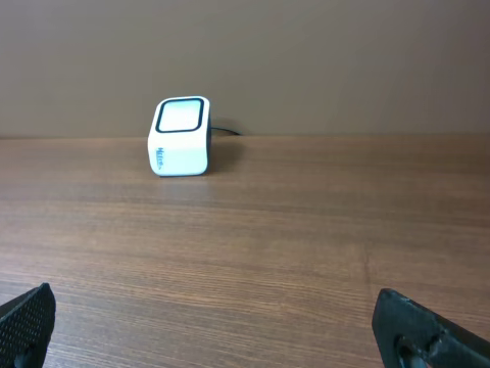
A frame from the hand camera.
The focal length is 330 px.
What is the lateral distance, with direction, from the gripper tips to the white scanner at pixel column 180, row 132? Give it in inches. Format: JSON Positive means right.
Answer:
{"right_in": -2.1}
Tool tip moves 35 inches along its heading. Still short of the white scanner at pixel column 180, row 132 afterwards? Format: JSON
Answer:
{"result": false}
